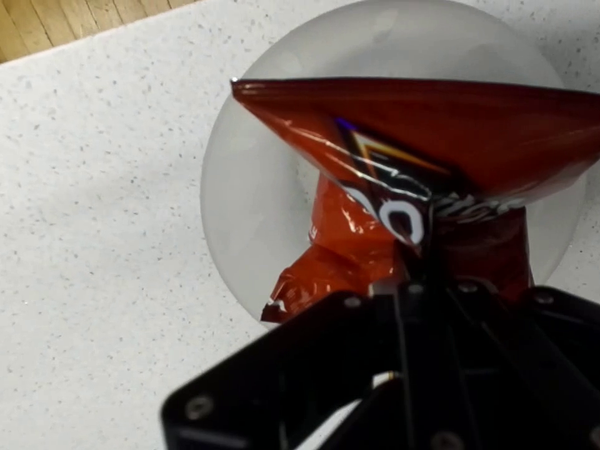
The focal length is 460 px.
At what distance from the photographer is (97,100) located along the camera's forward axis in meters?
0.29

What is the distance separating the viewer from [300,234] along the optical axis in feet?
0.95

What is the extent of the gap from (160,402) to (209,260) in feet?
0.46

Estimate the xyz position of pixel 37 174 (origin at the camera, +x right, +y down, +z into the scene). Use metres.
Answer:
(-0.171, -0.033, 0.313)

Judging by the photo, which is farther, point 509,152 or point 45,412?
point 45,412

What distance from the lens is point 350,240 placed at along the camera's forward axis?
0.528 feet

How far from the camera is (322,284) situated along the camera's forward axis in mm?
158

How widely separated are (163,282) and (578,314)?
0.29m

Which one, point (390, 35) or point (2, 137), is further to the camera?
point (2, 137)

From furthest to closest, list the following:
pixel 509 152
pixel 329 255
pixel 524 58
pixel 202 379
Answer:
pixel 524 58, pixel 329 255, pixel 509 152, pixel 202 379

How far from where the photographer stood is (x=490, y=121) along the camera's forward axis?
11.7 centimetres

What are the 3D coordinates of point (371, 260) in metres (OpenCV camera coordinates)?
(0.025, 0.013, 0.158)

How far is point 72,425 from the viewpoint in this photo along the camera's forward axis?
1.310 feet

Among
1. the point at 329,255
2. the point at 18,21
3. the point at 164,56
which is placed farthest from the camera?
the point at 18,21

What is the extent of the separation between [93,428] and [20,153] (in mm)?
238

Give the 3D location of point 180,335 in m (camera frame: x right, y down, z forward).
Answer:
(-0.092, 0.086, 0.363)

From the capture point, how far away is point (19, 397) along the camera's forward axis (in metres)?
0.39

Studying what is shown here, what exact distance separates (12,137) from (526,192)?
0.31 meters

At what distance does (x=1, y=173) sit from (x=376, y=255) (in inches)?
10.71

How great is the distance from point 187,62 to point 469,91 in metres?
0.21

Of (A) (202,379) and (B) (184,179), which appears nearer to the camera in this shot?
(A) (202,379)

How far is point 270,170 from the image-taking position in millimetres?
264

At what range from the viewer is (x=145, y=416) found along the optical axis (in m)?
0.40
